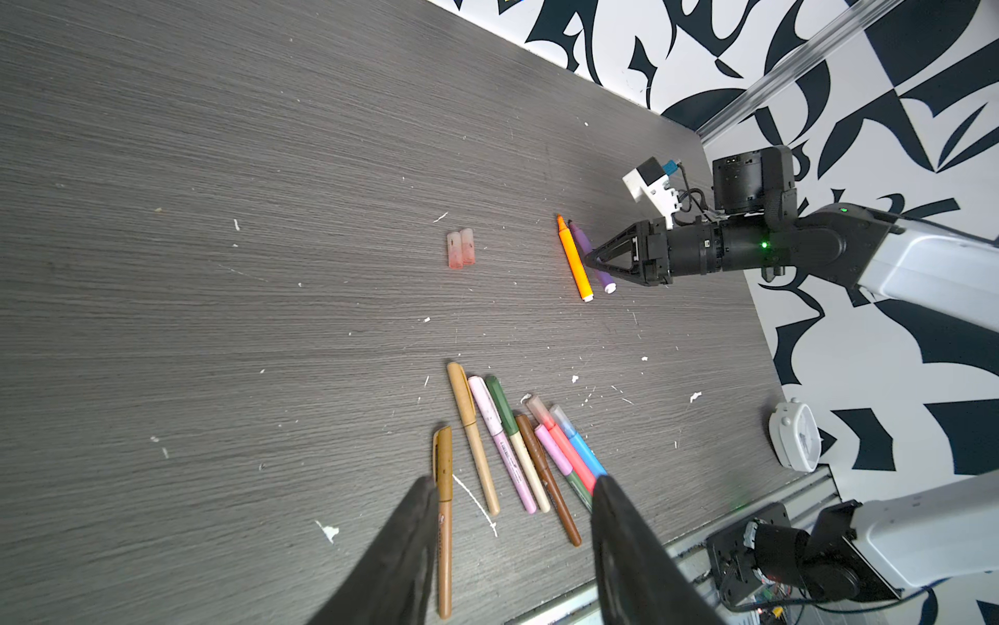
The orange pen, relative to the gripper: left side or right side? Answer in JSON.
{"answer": "right"}

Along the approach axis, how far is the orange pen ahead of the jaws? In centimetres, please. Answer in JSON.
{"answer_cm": 38.7}

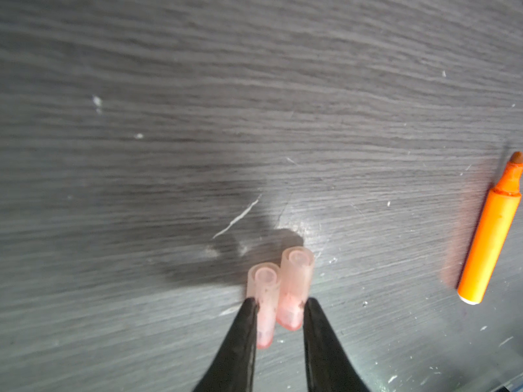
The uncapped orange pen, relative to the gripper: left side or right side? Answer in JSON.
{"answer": "right"}

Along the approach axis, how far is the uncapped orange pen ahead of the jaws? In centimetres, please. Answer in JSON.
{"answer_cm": 6.1}

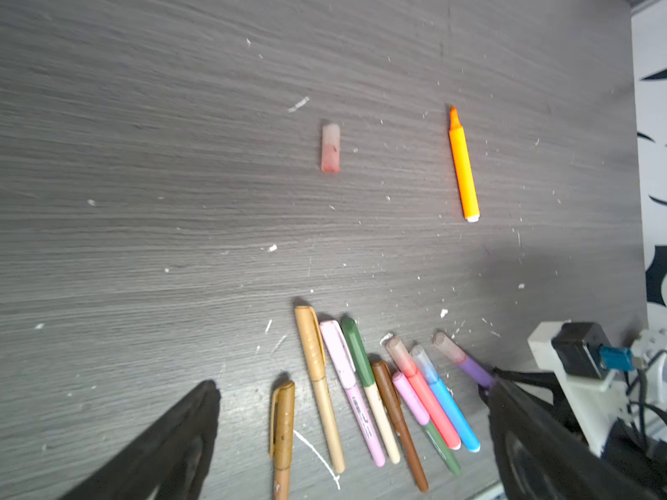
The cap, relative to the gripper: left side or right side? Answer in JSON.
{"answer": "left"}

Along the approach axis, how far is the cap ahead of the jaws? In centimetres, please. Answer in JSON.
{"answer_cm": 18.4}

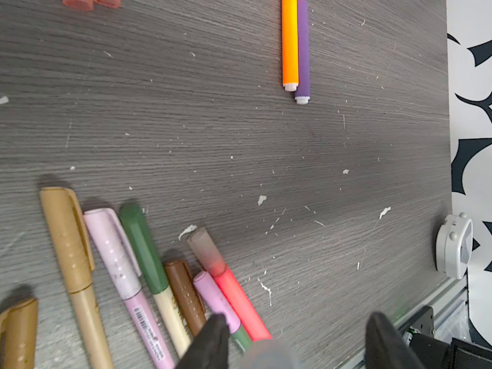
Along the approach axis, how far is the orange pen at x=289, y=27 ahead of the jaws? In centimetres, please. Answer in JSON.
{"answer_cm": 27.6}

